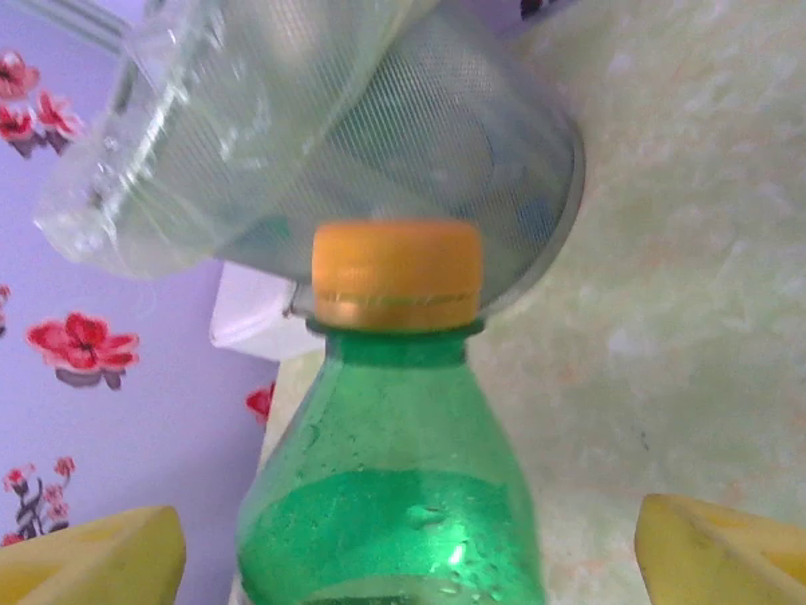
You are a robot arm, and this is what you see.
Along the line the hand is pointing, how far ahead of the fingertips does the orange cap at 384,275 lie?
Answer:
11 mm
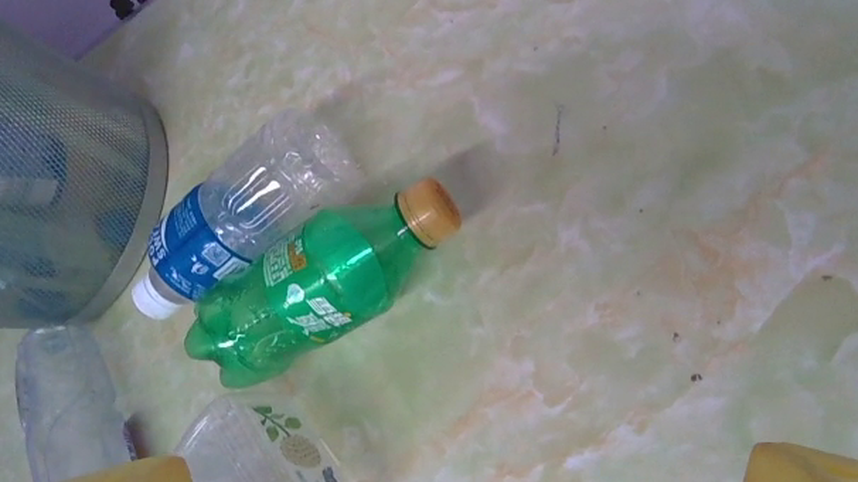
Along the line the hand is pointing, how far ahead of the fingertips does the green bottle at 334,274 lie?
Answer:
161 mm
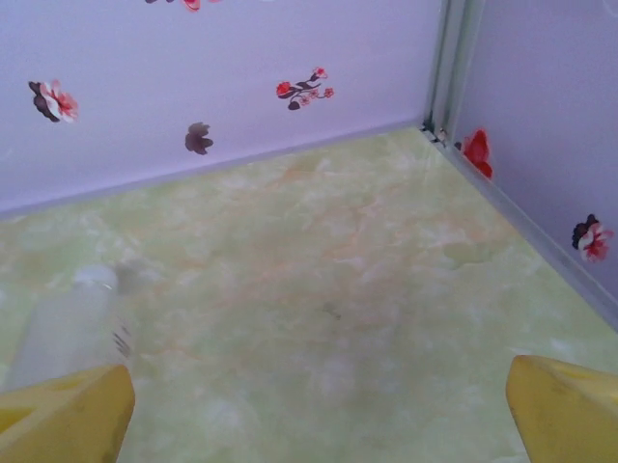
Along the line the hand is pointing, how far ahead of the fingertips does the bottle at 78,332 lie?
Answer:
163 mm
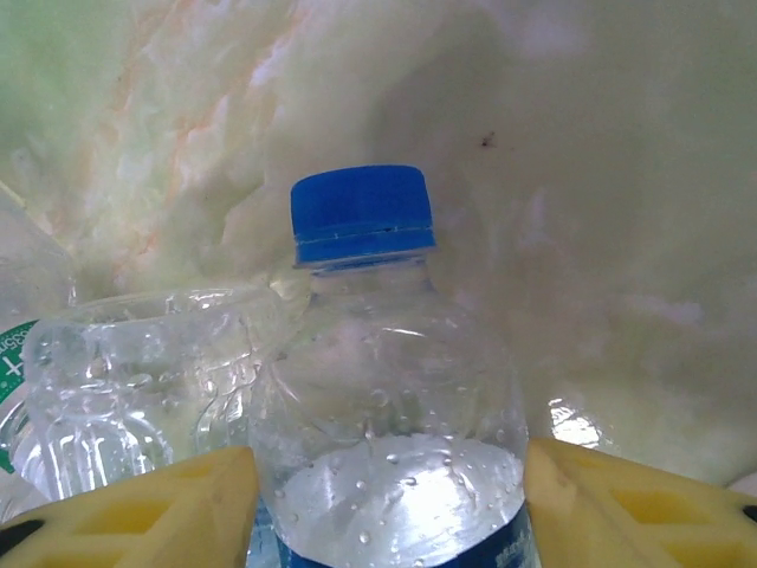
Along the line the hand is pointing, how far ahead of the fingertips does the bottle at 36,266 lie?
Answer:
86 mm
